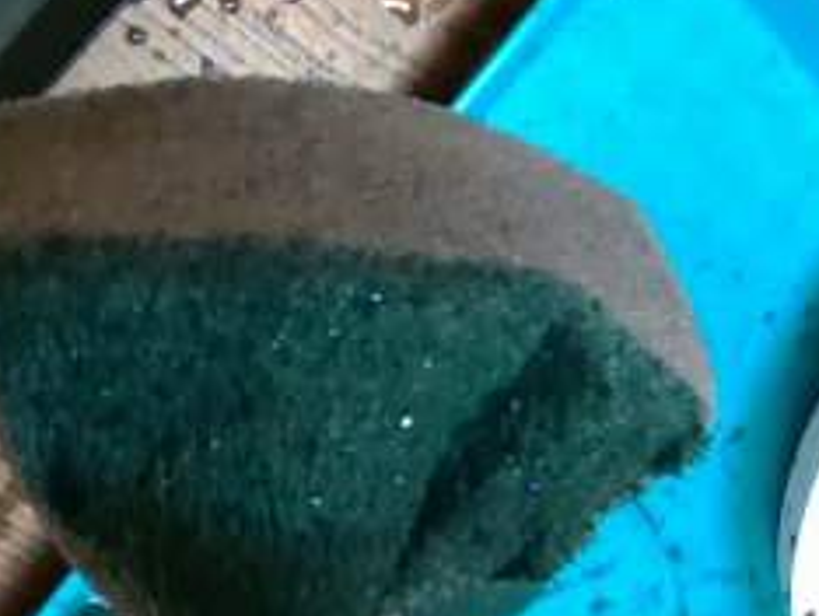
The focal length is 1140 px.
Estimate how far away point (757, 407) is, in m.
0.303
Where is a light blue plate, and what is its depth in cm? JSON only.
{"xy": [708, 71], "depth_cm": 27.3}
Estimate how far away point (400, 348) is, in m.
0.069
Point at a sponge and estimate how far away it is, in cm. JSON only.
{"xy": [334, 351], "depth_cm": 6.9}
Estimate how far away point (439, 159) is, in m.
0.075
